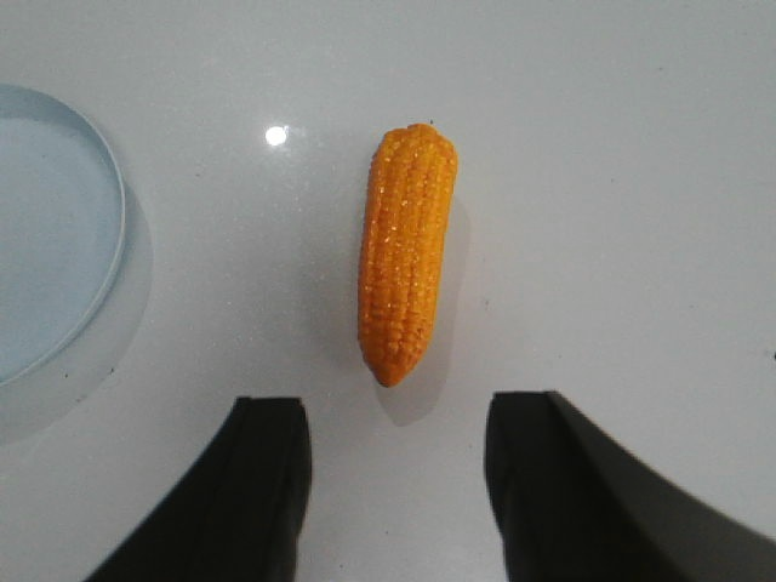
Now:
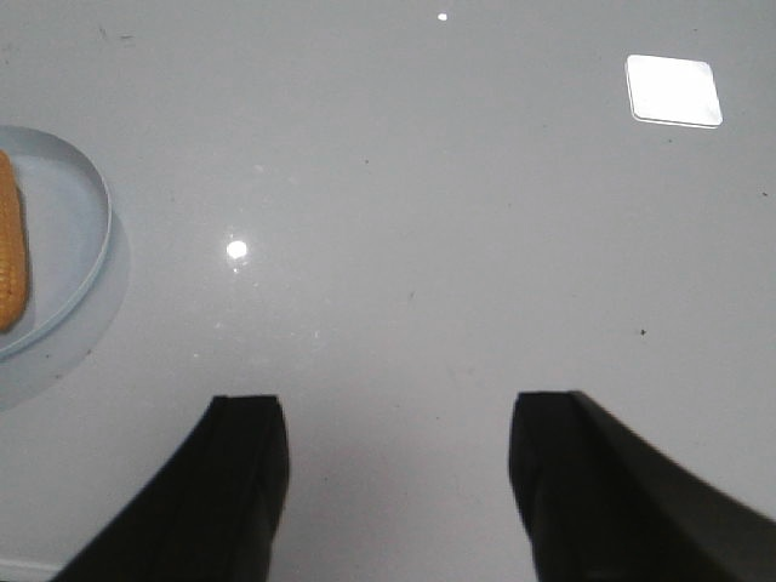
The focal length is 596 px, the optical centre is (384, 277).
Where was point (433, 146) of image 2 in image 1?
[512, 93]
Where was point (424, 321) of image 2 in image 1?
[501, 333]
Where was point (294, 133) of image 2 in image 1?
[337, 80]
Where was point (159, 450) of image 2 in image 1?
hidden
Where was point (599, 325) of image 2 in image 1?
[718, 339]
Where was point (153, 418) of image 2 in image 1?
[188, 452]
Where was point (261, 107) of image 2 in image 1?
[296, 43]
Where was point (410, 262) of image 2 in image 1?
[483, 255]
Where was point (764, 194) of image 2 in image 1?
out of view
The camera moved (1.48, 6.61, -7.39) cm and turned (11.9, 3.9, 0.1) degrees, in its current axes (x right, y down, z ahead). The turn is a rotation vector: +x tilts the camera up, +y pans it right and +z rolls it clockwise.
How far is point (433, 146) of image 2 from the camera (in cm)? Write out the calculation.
Same point in image 1: (512, 93)
Lens distortion: small
With the camera's turn undone = (512, 93) rotated by (-11.9, -3.9, -0.1) degrees = (466, 223)
Parallax in y = 223 - 146 = 77 px
Pixels from centre = 223 - 277 = -54 px
Depth = (focal length * move down - pixels from centre * move ahead) / parallax = (596 * 6.61 - (-54) * (-7.39)) / 77 = (3939.56 - 399.06) / 77 = 3540.5 / 77 = 46.0 cm
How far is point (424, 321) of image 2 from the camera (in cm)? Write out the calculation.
Same point in image 1: (501, 333)
Lens distortion: small
With the camera's turn undone = (501, 333) rotated by (-11.9, -3.9, -0.1) degrees = (463, 461)
Parallax in y = 461 - 321 = 140 px
Pixels from centre = 461 - 277 = 184 px
Depth = (focal length * move down - pixels from centre * move ahead) / parallax = (596 * 6.61 - 184 * (-7.39)) / 140 = (3939.56 - (-1359.76)) / 140 = 5299.32 / 140 = 37.9 cm
